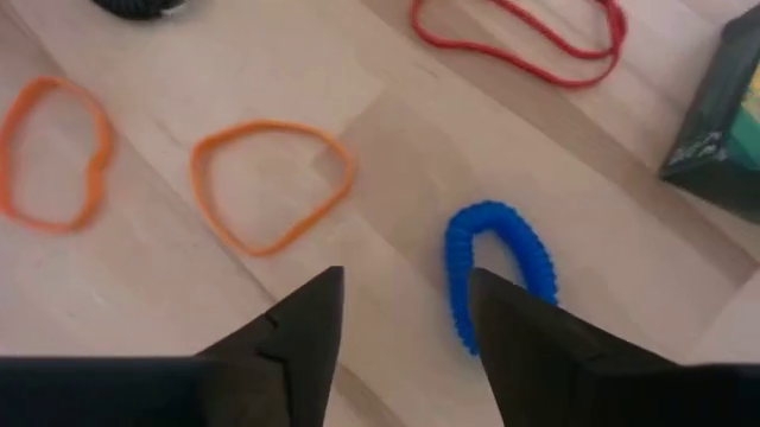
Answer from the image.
Please estimate the fingertips' distance from the blue coil.
A. 5.0cm B. 8.4cm
A.
